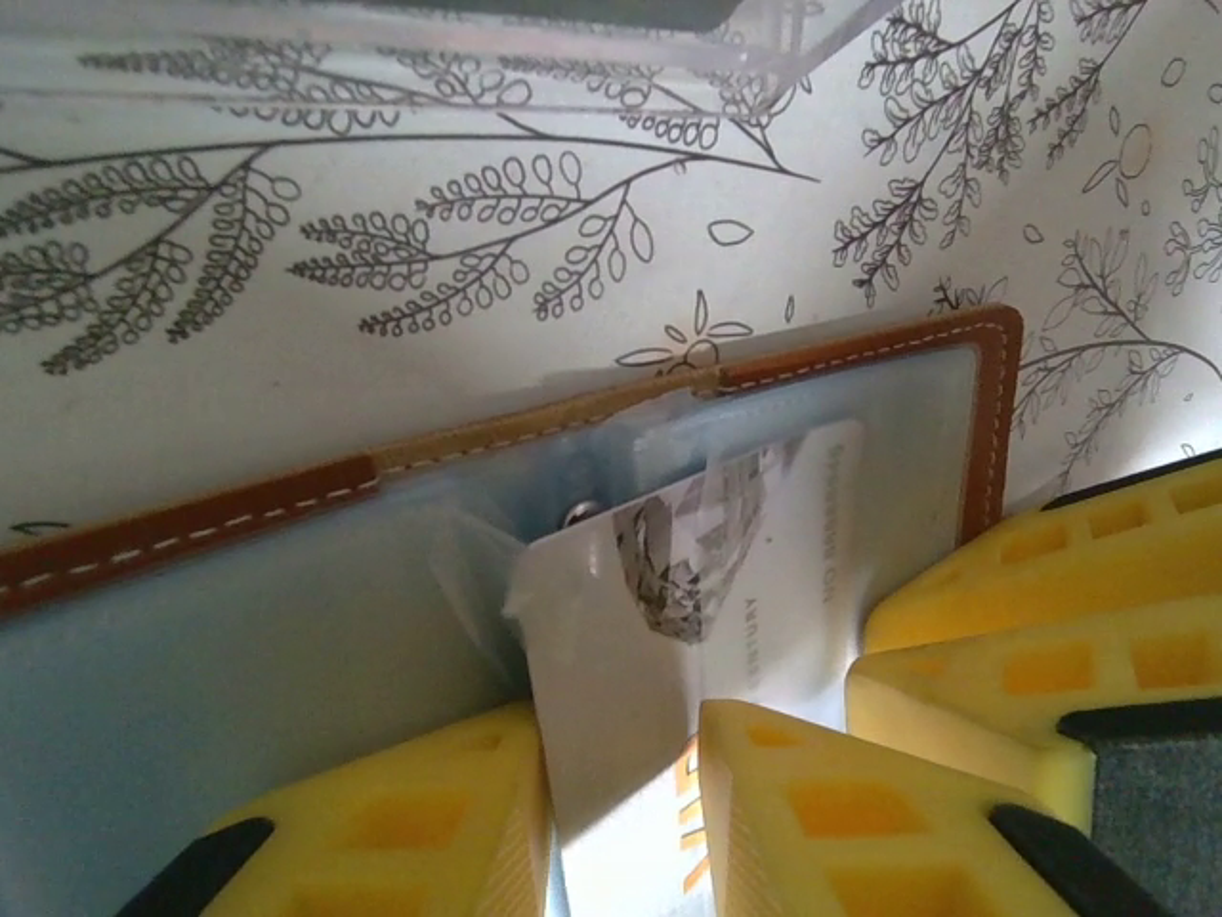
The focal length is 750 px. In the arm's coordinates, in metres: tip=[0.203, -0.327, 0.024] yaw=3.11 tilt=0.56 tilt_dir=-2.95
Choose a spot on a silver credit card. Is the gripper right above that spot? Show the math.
Silver credit card: at (640, 612)
Spot straight below the gripper: (631, 732)
Offset right in the image ~ 0.000 m
Offset up in the image ~ 0.018 m
Image right, in the arm's axes = (cos(yaw), sin(yaw)) = (cos(3.11), sin(3.11)) = (-1.000, 0.032)
Image up, in the arm's axes = (-sin(yaw), cos(yaw)) = (-0.032, -1.000)
Move = offset right * image right + offset up * image up = 0.000 * (-1.000, 0.032) + 0.018 * (-0.032, -1.000) = (-0.001, -0.018) m
New position = tip + move = (0.203, -0.327) + (-0.001, -0.018) = (0.202, -0.345) m
Length of the move = sqrt((-0.001)**2 + (-0.018)**2) = 0.018 m
Lined up (within 0.02 m)? 0.018 < 0.02, so yes
